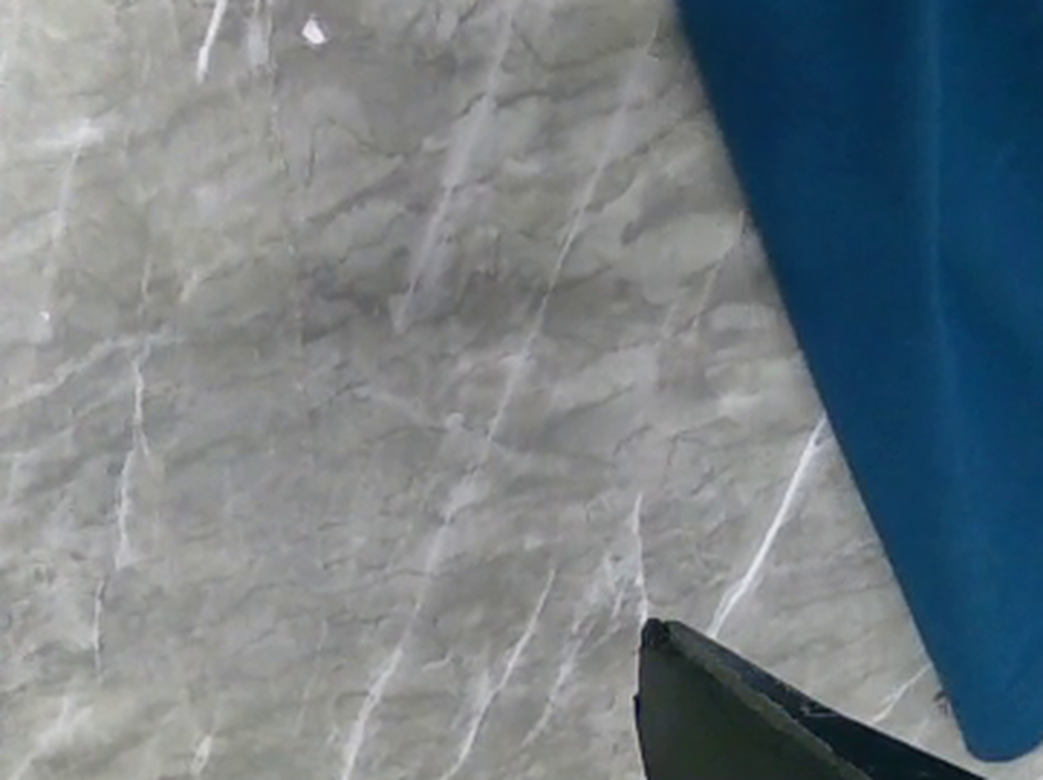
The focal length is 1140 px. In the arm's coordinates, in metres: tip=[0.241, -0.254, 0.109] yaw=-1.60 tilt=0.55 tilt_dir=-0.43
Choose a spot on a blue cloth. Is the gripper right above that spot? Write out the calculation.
Blue cloth: at (983, 30)
Where the gripper would land: (221, 421)
Error right in the image ≈ 0.157 m
Error up in the image ≈ 0.079 m
Image right, in the arm's axes = (cos(yaw), sin(yaw)) = (cos(-1.60), sin(-1.60)) = (-0.029, -1.000)
Image up, in the arm's axes = (-sin(yaw), cos(yaw)) = (1.000, -0.029)
Move = error right × image right + error up × image up = 0.157 × (-0.029, -1.000) + 0.079 × (1.000, -0.029) = (0.074, -0.159) m
Target = tip + move = (0.241, -0.254) + (0.074, -0.159) = (0.315, -0.413) m
Length of the move = √(0.074² + (-0.159)²) = 0.175 m
Lined up (within 0.02 m)? 0.175 ≥ 0.02, so no
